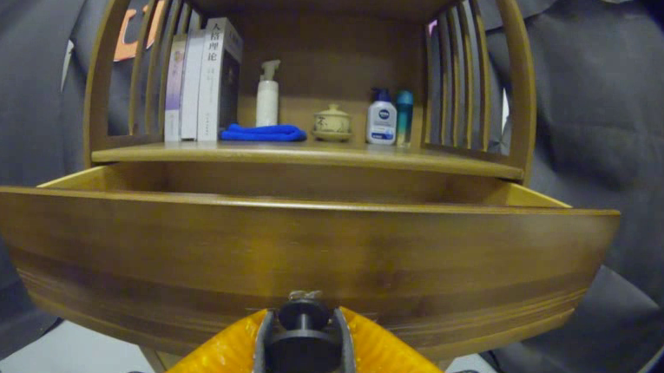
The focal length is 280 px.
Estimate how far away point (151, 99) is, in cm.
39.0
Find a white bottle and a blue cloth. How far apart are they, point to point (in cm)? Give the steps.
White bottle: at (383, 112), depth ≈ 53.8 cm
Blue cloth: at (267, 134), depth ≈ 45.4 cm
Gap across the image ≈ 23.8 cm
Depth gap = 53.8 - 45.4 = 8.4 cm
Distance = √(gap across the image² + depth gap²) = √(23.8² + 8.4²) = 25.2 cm
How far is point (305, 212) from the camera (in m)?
0.128
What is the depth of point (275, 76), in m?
0.553
